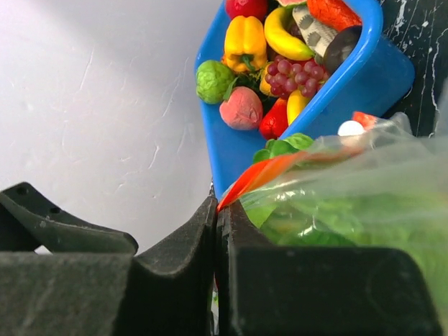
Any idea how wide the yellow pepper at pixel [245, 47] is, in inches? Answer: I'd say 2.6 inches.
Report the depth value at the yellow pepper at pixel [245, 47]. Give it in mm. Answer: Looks like 493 millimetres.
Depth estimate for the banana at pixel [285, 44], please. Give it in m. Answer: The camera is 0.462 metres from the banana at pixel [285, 44].
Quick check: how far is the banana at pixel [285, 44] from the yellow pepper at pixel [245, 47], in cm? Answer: Looks like 6.7 centimetres.
